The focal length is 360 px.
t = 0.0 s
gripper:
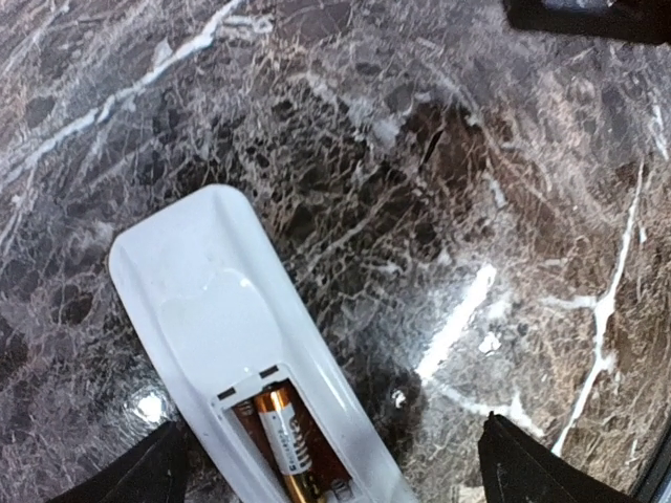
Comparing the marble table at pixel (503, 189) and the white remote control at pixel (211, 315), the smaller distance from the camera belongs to the white remote control.
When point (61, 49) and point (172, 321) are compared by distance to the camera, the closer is point (172, 321).
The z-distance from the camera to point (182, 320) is 9.3 cm.
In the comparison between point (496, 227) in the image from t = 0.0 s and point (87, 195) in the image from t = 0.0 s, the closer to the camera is point (87, 195) in the image from t = 0.0 s.
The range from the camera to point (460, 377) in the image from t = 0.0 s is 12.2 cm.
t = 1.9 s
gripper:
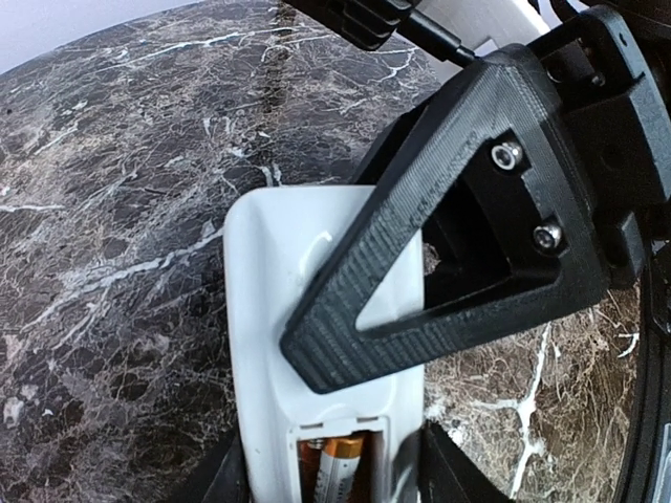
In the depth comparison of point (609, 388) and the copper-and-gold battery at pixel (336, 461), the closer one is the copper-and-gold battery at pixel (336, 461).
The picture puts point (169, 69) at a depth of 30.6 cm.
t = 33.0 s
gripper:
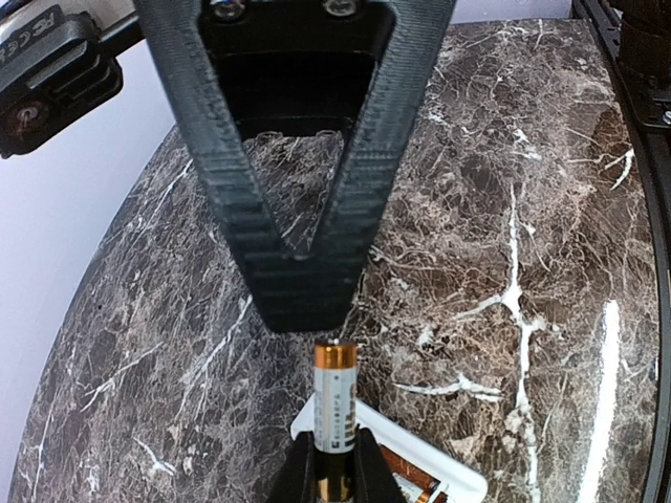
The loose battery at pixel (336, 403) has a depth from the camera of 7.9 cm.
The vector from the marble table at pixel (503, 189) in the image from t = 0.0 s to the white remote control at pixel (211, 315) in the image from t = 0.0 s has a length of 11.9 cm.
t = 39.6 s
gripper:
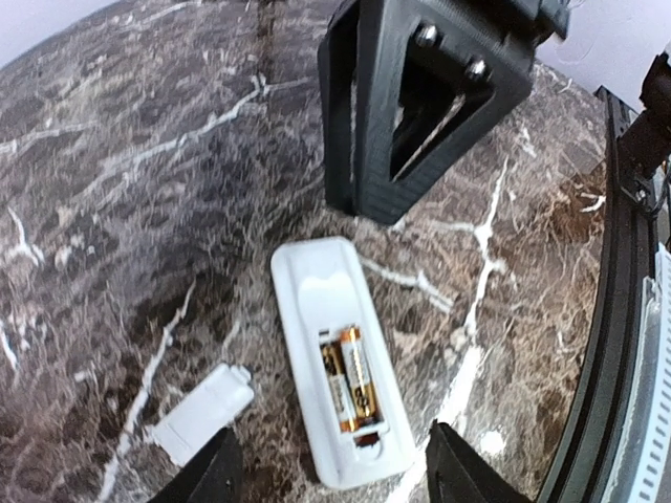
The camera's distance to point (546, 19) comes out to 8.7 cm.
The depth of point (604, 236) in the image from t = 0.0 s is 14.0 cm.
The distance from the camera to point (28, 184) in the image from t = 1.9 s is 19.6 cm.
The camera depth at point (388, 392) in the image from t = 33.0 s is 22.9 cm.
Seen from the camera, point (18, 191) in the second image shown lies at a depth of 19.1 cm.
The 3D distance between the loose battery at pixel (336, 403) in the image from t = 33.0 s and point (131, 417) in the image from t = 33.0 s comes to 33.5 cm.
